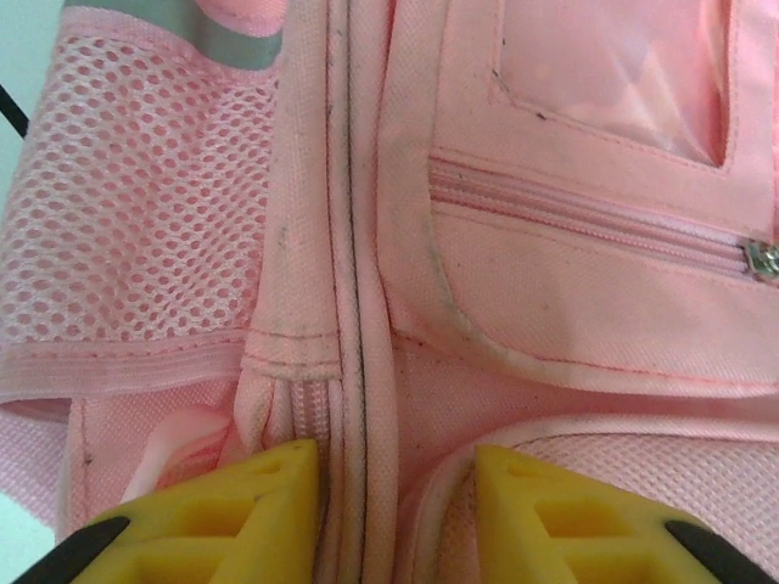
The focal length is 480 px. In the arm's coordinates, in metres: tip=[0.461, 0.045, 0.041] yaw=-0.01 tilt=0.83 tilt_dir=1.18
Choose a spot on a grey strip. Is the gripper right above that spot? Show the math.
Grey strip: pixel (228, 48)
Spot straight below the gripper: (394, 470)
Offset right in the image ≈ -0.040 m
Offset up in the image ≈ 0.090 m
Image right, in the arm's axes = (cos(yaw), sin(yaw)) = (cos(-0.01), sin(-0.01)) = (1.000, -0.010)
Image up, in the arm's axes = (-sin(yaw), cos(yaw)) = (0.010, 1.000)
Move = offset right × image right + offset up × image up = -0.040 × (1.000, -0.010) + 0.090 × (0.010, 1.000) = (-0.039, 0.090) m
Target = tip + move = (0.461, 0.045) + (-0.039, 0.090) = (0.422, 0.135) m
Distance to move = √((-0.039)² + 0.090²) = 0.098 m
Lined up (within 0.02 m)? 0.098 ≥ 0.02, so no
